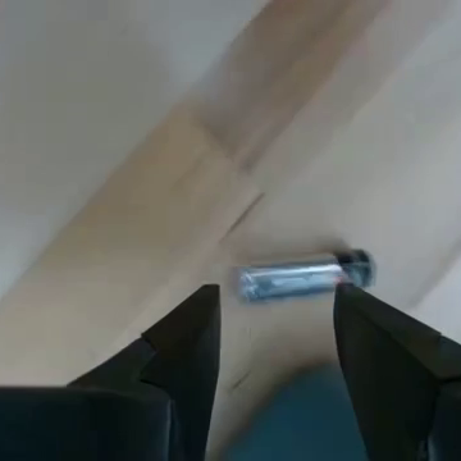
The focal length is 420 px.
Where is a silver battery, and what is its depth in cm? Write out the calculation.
Position in the image: (301, 277)
Edge pixels: (303, 260), (309, 295)
Span in the image = √((309 - 303)² + (295 - 260)²) = 36 px
True span ≈ 1.3 cm
Depth = focal length × true span / span in the image = 420 × 1.3 / 36 = 15.2 cm
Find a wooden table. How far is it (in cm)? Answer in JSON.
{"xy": [13, 167], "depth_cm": 10.1}
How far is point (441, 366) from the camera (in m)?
0.064
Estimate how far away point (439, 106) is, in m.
0.143
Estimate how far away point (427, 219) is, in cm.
16.0
